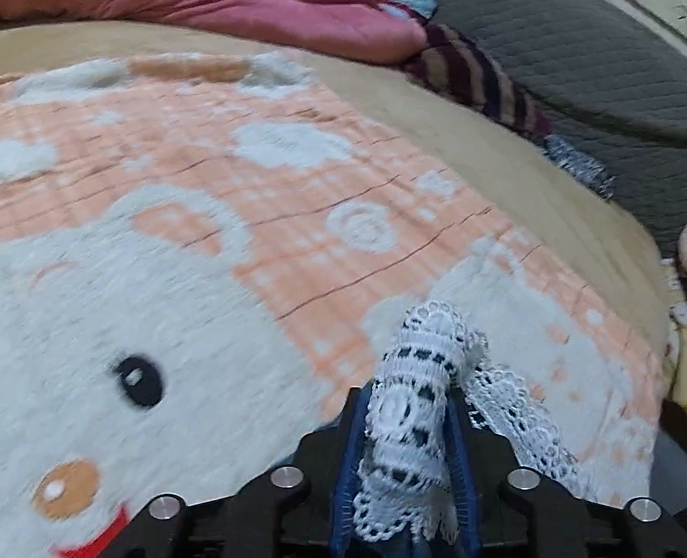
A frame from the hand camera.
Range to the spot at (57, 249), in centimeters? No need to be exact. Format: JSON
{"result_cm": 21}

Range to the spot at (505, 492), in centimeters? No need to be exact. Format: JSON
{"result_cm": 6}

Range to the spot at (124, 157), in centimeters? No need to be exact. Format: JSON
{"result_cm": 29}

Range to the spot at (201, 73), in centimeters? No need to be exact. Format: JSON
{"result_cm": 44}

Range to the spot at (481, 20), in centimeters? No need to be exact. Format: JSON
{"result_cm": 121}

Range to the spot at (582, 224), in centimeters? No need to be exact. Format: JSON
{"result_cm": 66}

